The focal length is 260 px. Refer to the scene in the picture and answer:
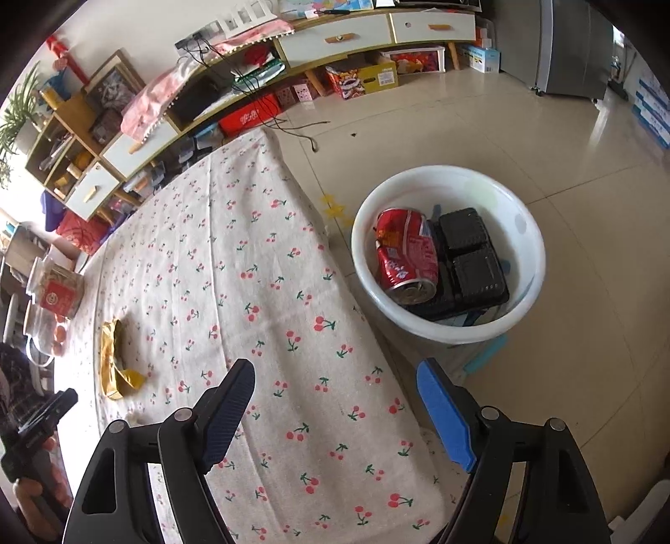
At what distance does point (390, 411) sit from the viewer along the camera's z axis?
6.61 inches

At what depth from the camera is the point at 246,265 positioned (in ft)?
0.802

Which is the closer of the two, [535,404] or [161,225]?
[161,225]

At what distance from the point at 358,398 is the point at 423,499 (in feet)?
0.313

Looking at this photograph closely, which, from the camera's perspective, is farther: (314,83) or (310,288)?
(314,83)

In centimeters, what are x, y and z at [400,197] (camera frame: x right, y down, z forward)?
(6.9, -10.6, 26.3)

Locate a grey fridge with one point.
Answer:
(574,46)

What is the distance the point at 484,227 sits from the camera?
23.8 cm

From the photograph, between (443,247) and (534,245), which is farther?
(443,247)

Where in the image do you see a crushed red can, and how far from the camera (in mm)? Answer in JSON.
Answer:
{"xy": [404, 255], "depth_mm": 225}

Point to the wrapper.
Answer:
[111, 360]

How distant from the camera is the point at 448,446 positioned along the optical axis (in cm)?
7.3

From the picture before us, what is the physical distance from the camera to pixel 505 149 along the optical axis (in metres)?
0.604

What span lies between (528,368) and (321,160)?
80.5 cm

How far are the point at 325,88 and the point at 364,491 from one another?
1.333 meters

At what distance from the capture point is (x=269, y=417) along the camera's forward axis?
0.600 feet

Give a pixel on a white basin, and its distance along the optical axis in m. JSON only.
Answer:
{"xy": [524, 268], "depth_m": 0.210}

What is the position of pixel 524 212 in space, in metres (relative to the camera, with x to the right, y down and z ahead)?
(0.187, -0.082, 0.199)

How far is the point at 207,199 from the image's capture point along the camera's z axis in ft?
1.003

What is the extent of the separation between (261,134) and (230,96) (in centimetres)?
76.7

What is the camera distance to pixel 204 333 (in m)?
0.228
